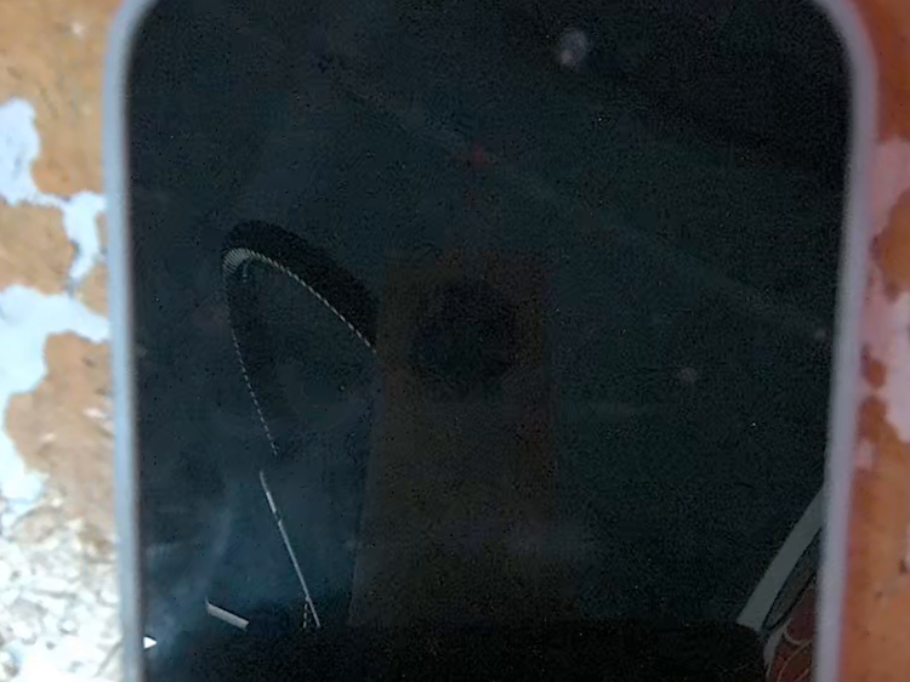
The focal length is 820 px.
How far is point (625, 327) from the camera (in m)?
0.09
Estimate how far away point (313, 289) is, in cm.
8.7
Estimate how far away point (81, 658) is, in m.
0.10
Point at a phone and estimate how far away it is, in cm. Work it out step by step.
Location: (490, 175)
Opposite edges: (121, 567), (844, 563)
Span in the image = √((844 - 121)² + (567 - 563)²) = 723 px
True span ≈ 8.1 cm
Depth = focal length × true span / span in the image = 820 × 8.1 / 723 = 9.2 cm
